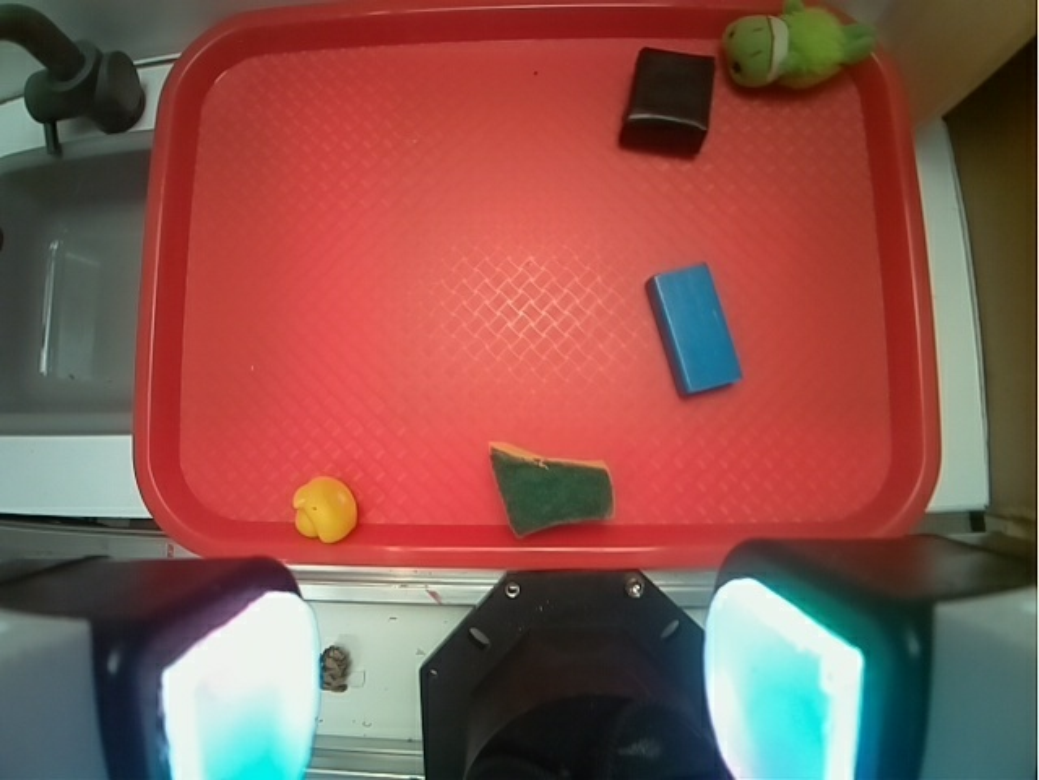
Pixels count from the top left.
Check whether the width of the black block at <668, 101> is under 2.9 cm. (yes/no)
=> No
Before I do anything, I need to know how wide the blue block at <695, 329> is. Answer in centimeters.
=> About 3.3 cm
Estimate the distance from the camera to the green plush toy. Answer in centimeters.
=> About 27.1 cm
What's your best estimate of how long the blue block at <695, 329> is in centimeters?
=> About 6.4 cm
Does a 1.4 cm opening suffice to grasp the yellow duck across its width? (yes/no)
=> No
